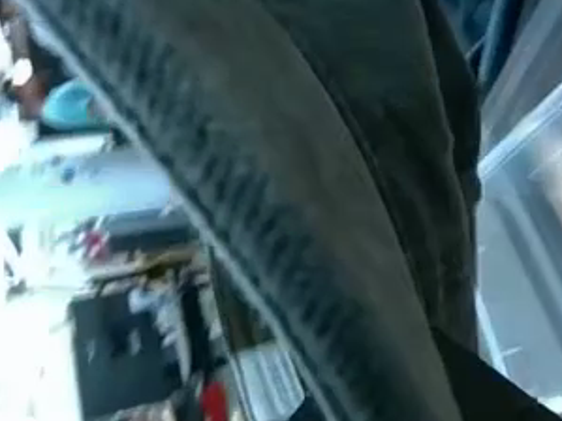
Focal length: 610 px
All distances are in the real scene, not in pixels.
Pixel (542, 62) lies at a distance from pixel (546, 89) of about three centimetres.
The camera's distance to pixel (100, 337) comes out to three hundred forty-nine centimetres.
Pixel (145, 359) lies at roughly three hundred forty-eight centimetres from the camera.
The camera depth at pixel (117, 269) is three hundred sixty-six centimetres.
